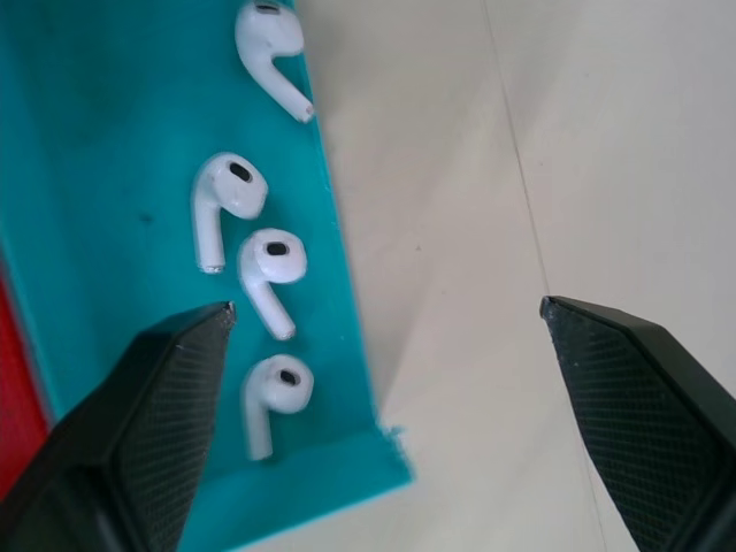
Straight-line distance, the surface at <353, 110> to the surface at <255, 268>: 7.8 cm.
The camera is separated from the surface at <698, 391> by 6.3 cm.
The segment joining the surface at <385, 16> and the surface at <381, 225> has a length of 8.7 cm.
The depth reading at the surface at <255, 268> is 16.4 cm.
